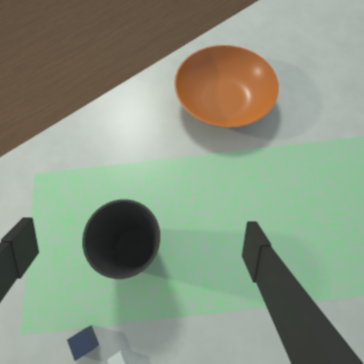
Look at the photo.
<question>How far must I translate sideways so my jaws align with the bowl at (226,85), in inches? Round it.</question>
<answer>5 right</answer>
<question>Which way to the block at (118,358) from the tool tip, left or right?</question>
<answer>left</answer>
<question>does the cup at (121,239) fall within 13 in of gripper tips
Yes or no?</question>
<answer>yes</answer>
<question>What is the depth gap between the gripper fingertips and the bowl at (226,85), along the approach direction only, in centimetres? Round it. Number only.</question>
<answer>38</answer>
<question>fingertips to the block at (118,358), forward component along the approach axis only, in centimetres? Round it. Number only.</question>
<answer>10</answer>
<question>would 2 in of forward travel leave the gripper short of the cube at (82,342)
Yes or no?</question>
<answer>yes</answer>
